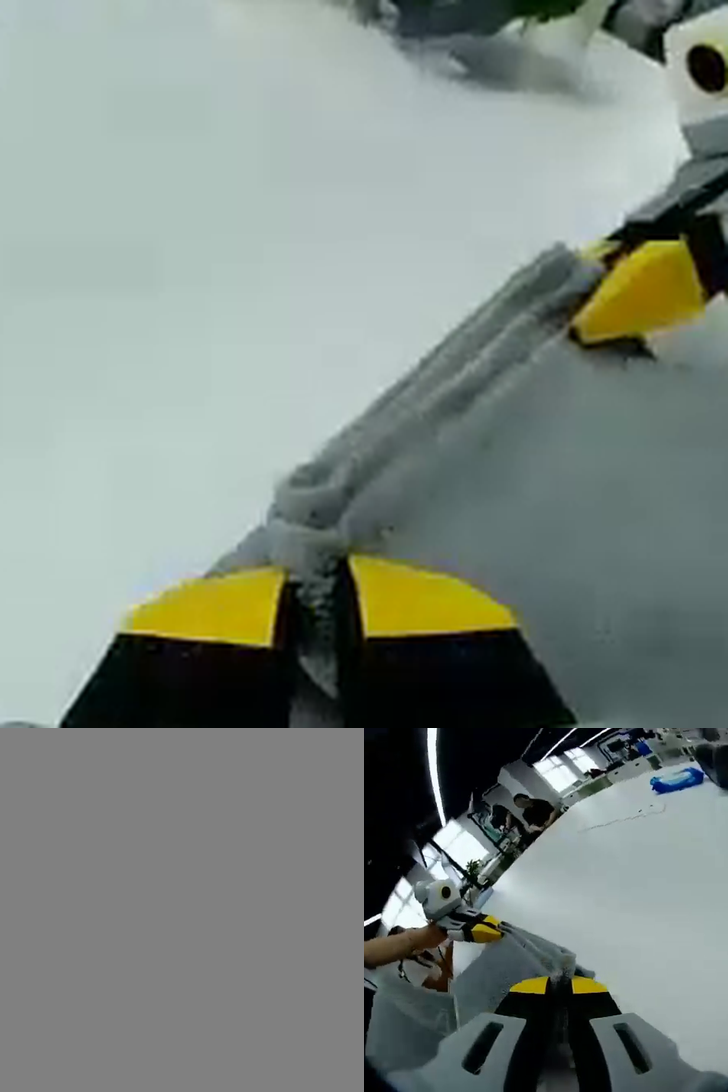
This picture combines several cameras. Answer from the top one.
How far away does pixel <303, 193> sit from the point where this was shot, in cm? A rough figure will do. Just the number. 31
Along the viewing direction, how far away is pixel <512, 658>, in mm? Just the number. 84
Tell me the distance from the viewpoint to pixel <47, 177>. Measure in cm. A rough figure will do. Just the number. 24
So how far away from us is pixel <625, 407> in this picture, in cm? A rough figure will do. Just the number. 23
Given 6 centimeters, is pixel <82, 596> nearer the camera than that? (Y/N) N.
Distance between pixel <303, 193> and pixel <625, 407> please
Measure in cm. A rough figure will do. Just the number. 17
